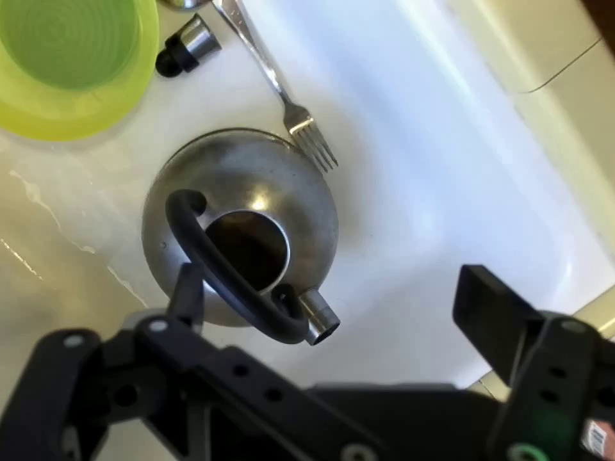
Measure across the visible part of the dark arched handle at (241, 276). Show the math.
True size ≈ 13.1 cm
Opposite edges: (168, 199), (301, 340)
Apparent size = √((301 − 168)² + (340 − 199)²) = 194 px
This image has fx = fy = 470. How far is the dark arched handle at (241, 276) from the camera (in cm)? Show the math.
Depth = focal length × true size / apparent size = 470 × 13.1 / 194 = 31.7 cm
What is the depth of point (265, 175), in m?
0.393
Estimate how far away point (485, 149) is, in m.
0.354
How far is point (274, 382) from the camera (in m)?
0.088
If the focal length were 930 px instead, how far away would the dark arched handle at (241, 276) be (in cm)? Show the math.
Depth = focal length × true size / apparent size = 930 × 13.1 / 194 = 62.8 cm
